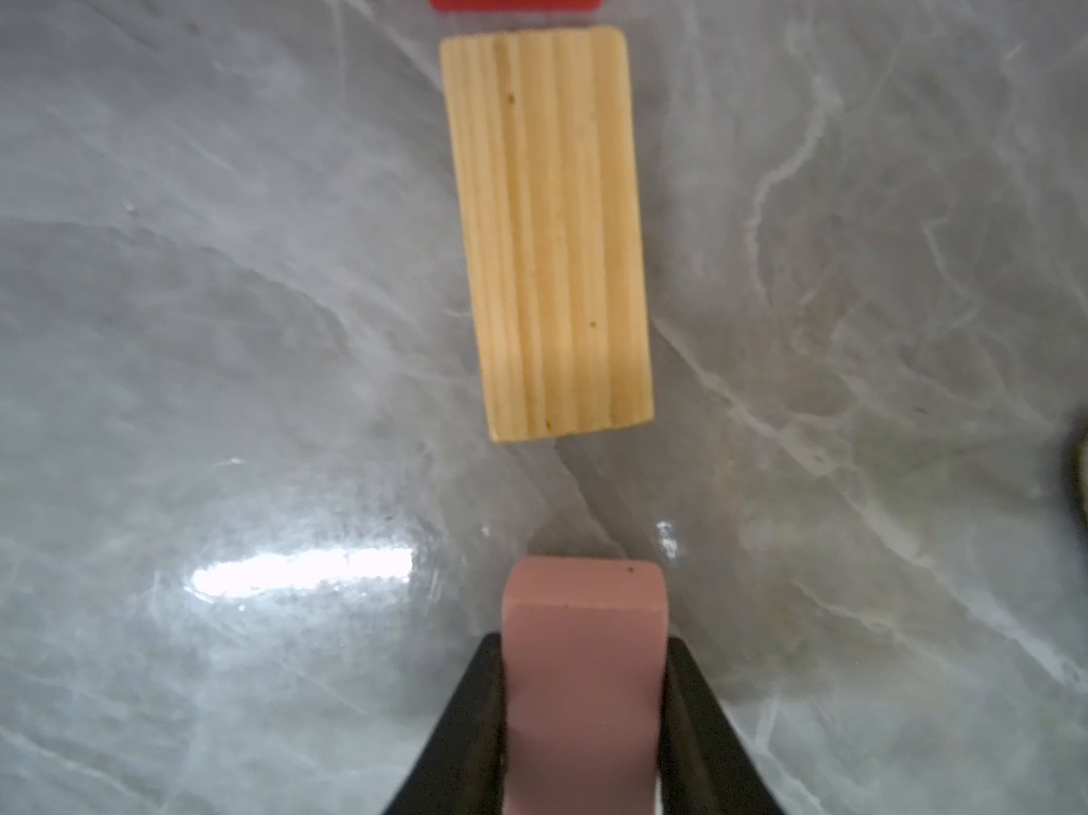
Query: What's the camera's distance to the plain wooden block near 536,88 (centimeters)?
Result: 7.3 cm
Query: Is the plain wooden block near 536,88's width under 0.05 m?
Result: Yes
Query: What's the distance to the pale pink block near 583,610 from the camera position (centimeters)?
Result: 8.3 cm
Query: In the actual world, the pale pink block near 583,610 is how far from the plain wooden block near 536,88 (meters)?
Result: 0.081 m
